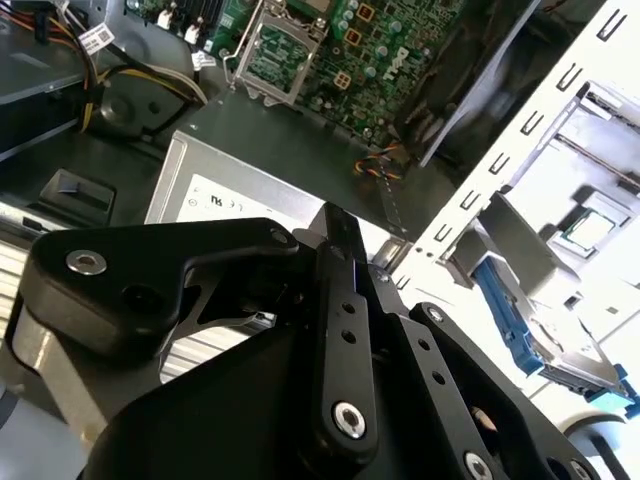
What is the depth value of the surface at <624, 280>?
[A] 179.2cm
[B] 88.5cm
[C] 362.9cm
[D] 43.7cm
D
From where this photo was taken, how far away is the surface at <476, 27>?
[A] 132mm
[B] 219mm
B
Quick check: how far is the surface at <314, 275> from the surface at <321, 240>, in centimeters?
2.2cm
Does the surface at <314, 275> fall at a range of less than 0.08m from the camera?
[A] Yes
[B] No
B
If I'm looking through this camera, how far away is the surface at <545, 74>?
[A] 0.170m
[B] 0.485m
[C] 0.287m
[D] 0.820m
A
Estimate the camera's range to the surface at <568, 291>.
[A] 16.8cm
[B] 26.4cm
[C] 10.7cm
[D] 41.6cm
B
